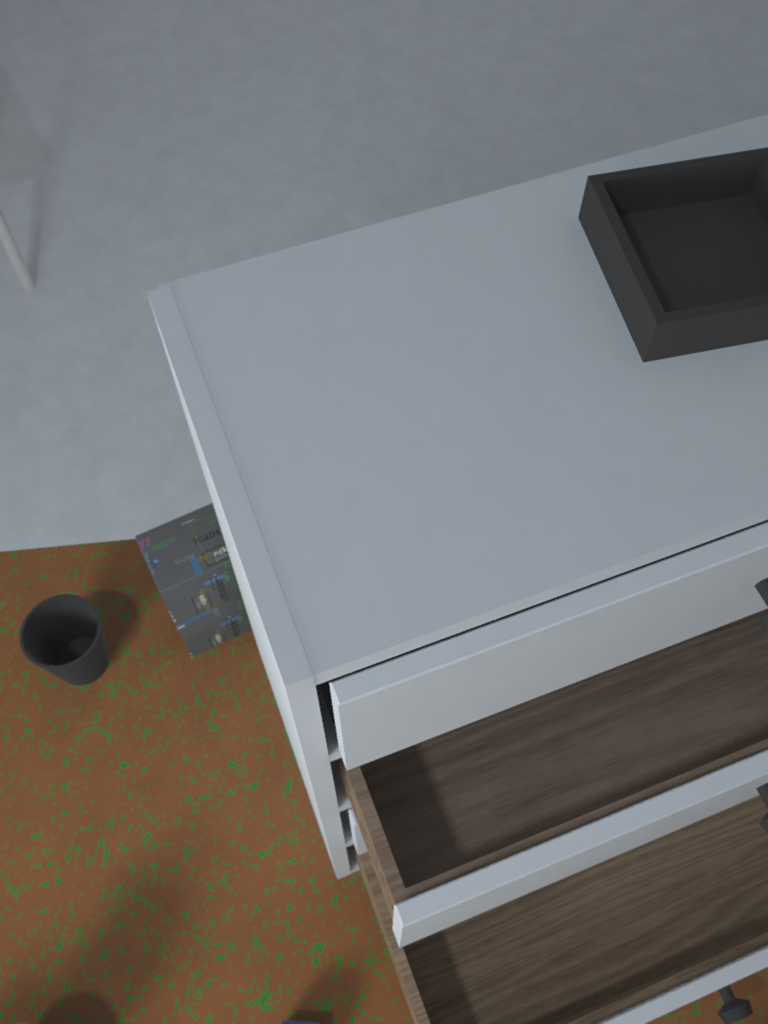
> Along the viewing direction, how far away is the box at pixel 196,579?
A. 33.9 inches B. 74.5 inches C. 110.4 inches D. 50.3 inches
A
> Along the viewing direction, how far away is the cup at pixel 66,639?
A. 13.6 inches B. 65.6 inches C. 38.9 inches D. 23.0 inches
C
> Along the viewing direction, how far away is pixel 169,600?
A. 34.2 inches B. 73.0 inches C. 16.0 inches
A
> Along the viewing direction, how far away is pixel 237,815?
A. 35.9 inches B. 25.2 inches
A
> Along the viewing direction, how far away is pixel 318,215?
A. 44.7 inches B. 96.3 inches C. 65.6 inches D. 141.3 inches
B
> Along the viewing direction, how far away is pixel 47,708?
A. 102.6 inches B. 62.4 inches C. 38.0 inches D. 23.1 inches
C
